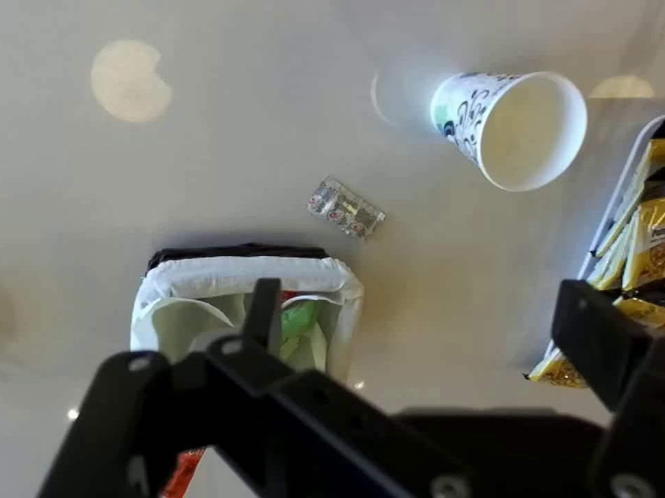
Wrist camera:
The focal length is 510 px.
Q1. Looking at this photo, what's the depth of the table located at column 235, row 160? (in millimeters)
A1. 436 mm

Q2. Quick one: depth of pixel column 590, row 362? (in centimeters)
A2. 14.2 cm

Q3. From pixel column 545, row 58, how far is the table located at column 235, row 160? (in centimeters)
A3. 29.6 cm

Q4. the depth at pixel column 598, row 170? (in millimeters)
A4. 538 mm

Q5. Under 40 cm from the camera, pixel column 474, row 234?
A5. no

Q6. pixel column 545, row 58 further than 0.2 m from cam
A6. yes

